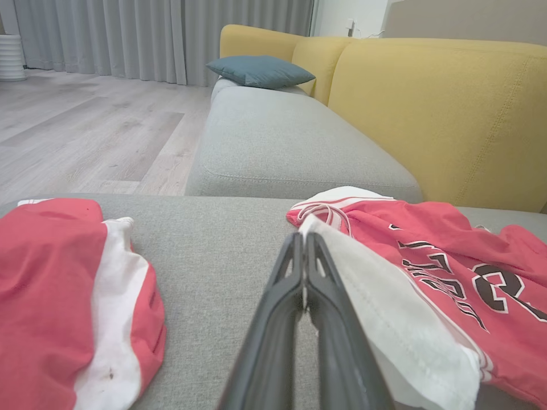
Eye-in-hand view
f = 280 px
<question>Give me the range from the camera to the spot at pixel (x=436, y=293). (Unit: cm) Use a full sentence.</question>
<answer>Relative to the camera, the spot at pixel (x=436, y=293) sits at a depth of 23.5 centimetres.</answer>
<question>How far into the scene is the yellow backrest at (x=452, y=109), counting from the camera? (Unit: cm) Use a full sentence.</question>
<answer>The yellow backrest at (x=452, y=109) is at a depth of 63.6 centimetres.</answer>
<question>distance from camera to the blue pillow at (x=261, y=71)? (Unit: cm) Use a full sentence.</question>
<answer>From where the picture was taken, the blue pillow at (x=261, y=71) is about 155.6 centimetres away.</answer>
<question>The spot at pixel (x=262, y=324) closer than 3 centimetres to the lens? Return a boolean.</question>
<answer>False</answer>
<question>how far away is the spot at pixel (x=545, y=51) from the camera in this shot
(Unit: cm) Tell me briefly.</question>
<answer>The depth of the spot at pixel (x=545, y=51) is 50.4 centimetres.</answer>
<question>Depth reading at the spot at pixel (x=73, y=20)? (Unit: cm) Use a full sentence.</question>
<answer>The spot at pixel (x=73, y=20) appears at a camera distance of 302.4 centimetres.</answer>
<question>Say the depth of the spot at pixel (x=545, y=347). (Unit: cm) Tell me briefly.</question>
<answer>The depth at the spot at pixel (x=545, y=347) is 19.4 centimetres.</answer>
<question>is the spot at pixel (x=194, y=81) nearer to camera compared to the spot at pixel (x=307, y=386)
Return a boolean.</question>
<answer>False</answer>
